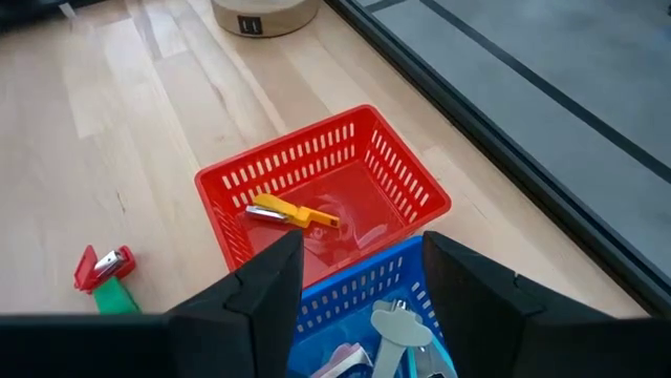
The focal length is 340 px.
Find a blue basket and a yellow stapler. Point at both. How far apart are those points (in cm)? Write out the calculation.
Blue basket: at (385, 277), depth ≈ 24.2 cm
Yellow stapler: at (271, 209), depth ≈ 28.0 cm
Difference across the image ≈ 10.0 cm
Depth difference = 28.0 - 24.2 = 3.8 cm
Distance = sqrt(difference across the image^2 + depth difference^2) = sqrt(10.0^2 + 3.8^2) = 10.7 cm
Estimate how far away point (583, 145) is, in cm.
142.0
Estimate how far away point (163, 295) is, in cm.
25.7
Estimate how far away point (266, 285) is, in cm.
6.8
